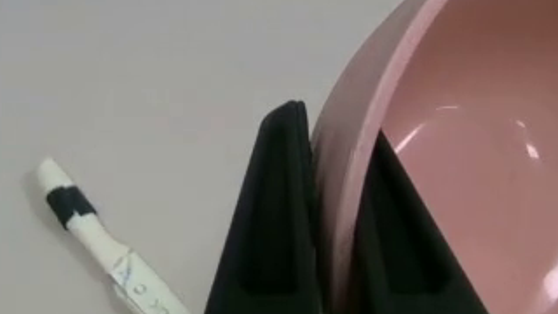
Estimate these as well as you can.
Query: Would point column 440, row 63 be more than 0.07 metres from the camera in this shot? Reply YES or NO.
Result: YES.
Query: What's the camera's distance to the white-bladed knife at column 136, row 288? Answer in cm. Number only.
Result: 35.9
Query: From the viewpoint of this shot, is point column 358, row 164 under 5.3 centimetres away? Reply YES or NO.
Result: NO.
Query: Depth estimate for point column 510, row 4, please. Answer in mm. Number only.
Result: 136
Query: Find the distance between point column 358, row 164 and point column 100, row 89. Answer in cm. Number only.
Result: 44.0
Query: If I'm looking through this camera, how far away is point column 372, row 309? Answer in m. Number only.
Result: 0.075
